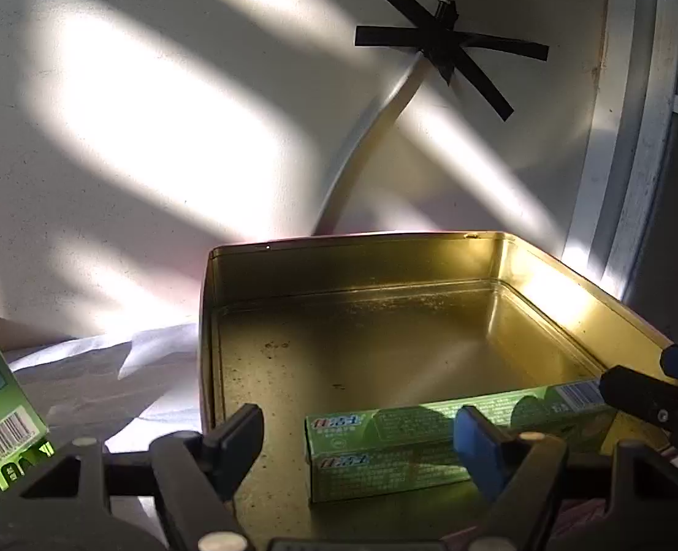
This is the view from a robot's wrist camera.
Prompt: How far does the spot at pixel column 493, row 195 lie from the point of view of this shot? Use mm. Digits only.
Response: 492

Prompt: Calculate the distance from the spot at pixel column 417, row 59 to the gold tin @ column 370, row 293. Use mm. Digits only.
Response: 229

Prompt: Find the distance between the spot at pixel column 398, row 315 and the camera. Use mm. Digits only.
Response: 423

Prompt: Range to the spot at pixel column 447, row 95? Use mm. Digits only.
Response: 415

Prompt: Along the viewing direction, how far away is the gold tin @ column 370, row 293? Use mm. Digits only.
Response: 446

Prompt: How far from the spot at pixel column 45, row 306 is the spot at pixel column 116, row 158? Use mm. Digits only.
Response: 148

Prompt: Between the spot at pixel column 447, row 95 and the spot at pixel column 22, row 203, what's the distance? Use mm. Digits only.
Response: 395

